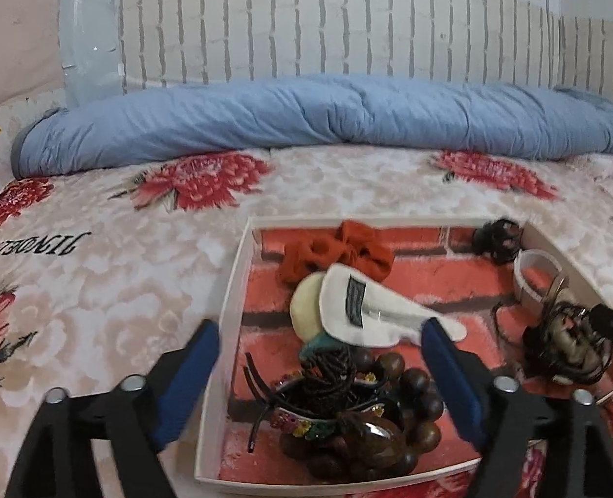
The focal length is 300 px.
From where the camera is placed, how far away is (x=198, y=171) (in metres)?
0.504

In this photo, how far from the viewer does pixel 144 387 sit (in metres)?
0.069

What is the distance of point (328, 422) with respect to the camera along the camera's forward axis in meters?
0.125

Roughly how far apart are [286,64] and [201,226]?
80.2 cm

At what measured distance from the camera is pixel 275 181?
471 millimetres

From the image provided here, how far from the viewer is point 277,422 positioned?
0.128m

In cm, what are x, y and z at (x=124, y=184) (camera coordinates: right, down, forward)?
(-35.5, -12.4, 50.1)

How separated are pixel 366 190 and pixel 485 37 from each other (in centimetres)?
101.9

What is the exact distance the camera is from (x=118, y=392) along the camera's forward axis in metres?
0.065

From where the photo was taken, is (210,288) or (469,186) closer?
(210,288)

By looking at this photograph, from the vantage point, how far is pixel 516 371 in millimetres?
169

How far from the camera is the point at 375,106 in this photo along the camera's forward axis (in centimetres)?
59.6

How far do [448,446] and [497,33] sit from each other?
134.3 cm

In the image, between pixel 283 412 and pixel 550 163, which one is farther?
pixel 550 163

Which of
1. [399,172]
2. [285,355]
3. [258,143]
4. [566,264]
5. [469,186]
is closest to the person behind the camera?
[285,355]

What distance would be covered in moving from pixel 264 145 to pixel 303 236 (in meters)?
0.389

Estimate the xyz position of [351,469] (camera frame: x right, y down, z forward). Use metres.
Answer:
(0.021, 0.108, 0.118)
